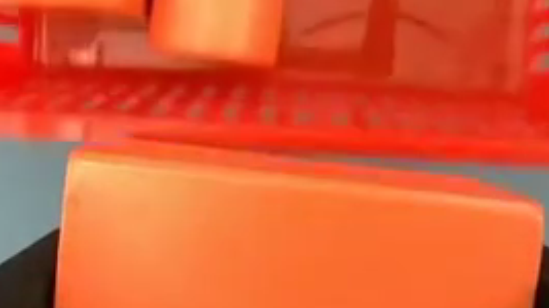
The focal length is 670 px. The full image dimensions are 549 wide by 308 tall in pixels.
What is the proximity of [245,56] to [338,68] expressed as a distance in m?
0.038

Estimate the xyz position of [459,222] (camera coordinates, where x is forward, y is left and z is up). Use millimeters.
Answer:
(82, -22, -8)

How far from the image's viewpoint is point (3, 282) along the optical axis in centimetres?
7.8

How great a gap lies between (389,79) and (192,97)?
0.190 ft

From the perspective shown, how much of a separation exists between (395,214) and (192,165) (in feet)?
0.083

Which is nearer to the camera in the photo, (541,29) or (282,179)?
(282,179)

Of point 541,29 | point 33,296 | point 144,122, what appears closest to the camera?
point 33,296

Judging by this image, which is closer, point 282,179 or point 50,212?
point 282,179

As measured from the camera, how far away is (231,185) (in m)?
0.080

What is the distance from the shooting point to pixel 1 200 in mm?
189

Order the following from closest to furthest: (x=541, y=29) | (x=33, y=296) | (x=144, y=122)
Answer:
1. (x=33, y=296)
2. (x=144, y=122)
3. (x=541, y=29)

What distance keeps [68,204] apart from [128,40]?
10.8cm

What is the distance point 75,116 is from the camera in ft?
0.415

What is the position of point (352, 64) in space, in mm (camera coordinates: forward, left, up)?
(184, -21, 25)

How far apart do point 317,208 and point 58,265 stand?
0.107 feet

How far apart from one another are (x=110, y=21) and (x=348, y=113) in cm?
7.0

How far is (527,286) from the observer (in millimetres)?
84

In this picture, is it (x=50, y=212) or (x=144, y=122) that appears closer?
(x=144, y=122)

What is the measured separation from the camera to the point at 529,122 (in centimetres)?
16.0

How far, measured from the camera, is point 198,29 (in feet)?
0.498

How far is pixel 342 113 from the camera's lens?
0.493 ft

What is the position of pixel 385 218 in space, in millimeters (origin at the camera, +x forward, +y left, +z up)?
(81, -13, -8)

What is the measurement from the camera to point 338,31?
183mm
